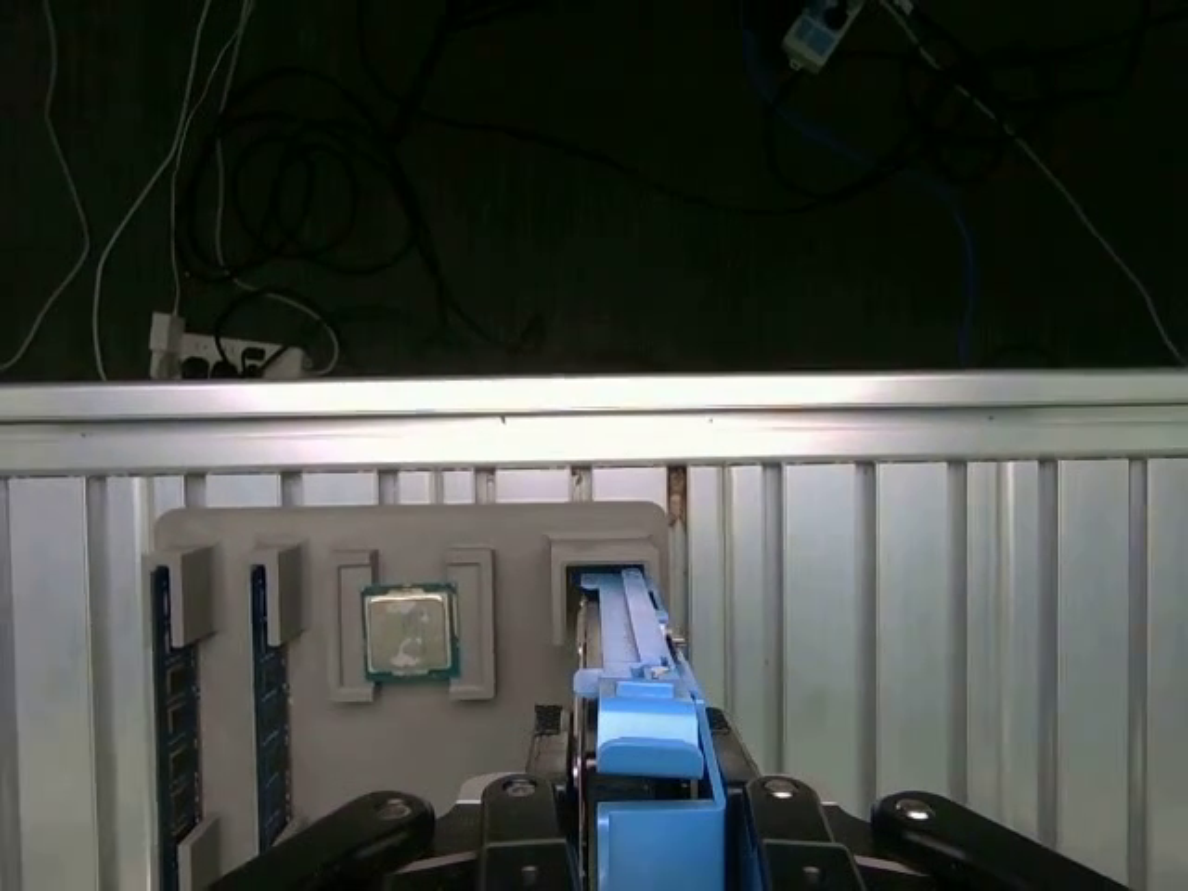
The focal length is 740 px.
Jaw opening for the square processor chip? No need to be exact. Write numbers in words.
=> Four centimetres.
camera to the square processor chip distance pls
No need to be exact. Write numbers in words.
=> Twenty-nine centimetres.
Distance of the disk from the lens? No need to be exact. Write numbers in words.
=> Twenty centimetres.
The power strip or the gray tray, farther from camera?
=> The power strip.
